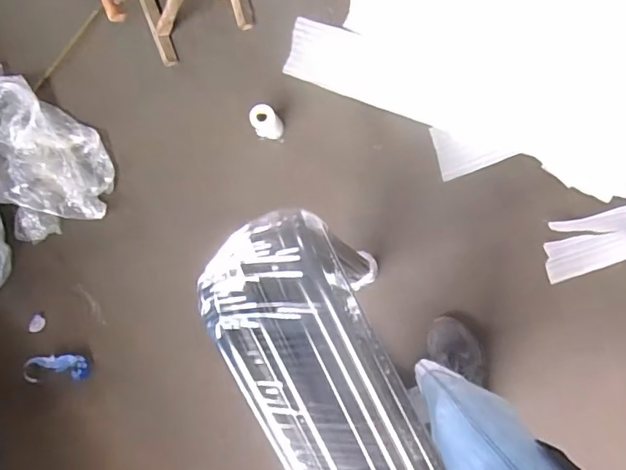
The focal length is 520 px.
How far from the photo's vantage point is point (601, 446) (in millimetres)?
957

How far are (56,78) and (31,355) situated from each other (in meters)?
0.657

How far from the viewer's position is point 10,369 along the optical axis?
1.220 metres

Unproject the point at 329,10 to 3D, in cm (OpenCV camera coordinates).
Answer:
(3.6, -49.1, 114.0)

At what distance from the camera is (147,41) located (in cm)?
120.6

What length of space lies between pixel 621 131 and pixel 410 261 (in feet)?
1.643

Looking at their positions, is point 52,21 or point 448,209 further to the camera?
point 52,21

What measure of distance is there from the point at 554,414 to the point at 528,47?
749 mm

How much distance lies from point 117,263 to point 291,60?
61.0 cm

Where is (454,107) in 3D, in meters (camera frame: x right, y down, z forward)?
(0.304, -0.273, 1.116)

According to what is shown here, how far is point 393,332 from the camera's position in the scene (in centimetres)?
107.2

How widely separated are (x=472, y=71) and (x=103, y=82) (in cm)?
84.4

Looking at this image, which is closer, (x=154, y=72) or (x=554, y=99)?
(x=554, y=99)

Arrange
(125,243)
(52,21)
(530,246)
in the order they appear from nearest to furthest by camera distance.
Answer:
(530,246) → (125,243) → (52,21)

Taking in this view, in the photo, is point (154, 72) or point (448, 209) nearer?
point (448, 209)

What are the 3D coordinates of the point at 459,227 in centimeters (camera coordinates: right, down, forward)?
(30.5, -1.6, 108.6)

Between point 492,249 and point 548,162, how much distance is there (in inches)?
8.63

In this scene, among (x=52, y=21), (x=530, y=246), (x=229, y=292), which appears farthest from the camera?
(x=52, y=21)

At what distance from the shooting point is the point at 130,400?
1194 mm

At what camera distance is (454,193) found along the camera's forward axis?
1094mm

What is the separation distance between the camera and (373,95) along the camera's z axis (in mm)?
1142

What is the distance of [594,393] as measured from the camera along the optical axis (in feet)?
3.193

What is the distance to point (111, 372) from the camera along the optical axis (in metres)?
1.197
